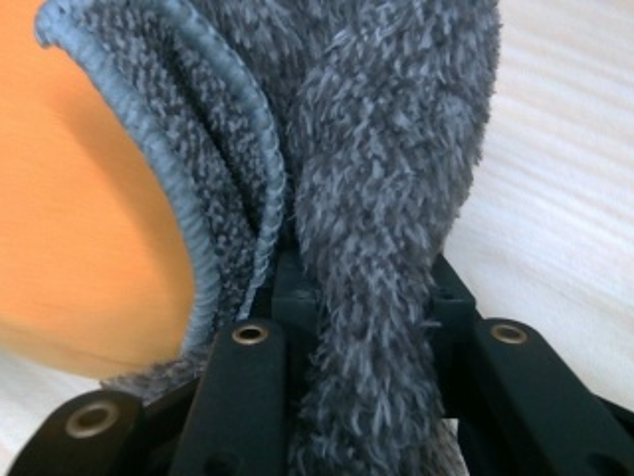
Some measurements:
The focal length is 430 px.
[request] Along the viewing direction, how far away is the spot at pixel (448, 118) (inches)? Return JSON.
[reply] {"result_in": 2.8}
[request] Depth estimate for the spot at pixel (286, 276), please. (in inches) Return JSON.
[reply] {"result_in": 3.2}
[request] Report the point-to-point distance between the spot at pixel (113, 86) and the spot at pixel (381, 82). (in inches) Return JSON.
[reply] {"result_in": 2.0}
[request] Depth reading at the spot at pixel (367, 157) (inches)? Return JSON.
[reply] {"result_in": 2.8}
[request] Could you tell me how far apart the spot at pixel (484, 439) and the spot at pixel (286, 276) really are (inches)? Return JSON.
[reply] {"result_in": 1.6}
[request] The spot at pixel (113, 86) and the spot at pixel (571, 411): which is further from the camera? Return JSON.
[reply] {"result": "spot at pixel (113, 86)"}
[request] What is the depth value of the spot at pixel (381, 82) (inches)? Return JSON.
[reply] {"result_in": 2.9}
